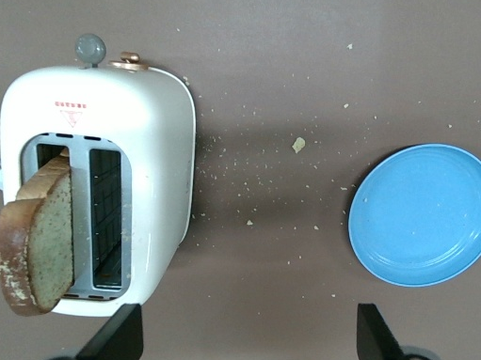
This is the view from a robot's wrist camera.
1. Which side of the toaster do I nudge, right or left, so it ends up farther from the middle of the image?
Right.
2. To get the blue plate at (424, 215) more centred, should the arm rotate the camera a bit right?
Yes.
